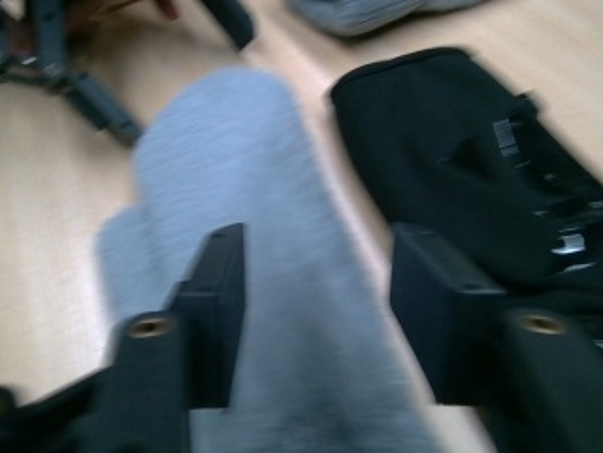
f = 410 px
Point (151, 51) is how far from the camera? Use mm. 250
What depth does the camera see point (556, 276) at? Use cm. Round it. 15
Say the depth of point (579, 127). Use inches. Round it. 8
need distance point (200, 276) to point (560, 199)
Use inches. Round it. 6
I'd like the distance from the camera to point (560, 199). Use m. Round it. 0.17
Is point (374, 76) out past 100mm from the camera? yes
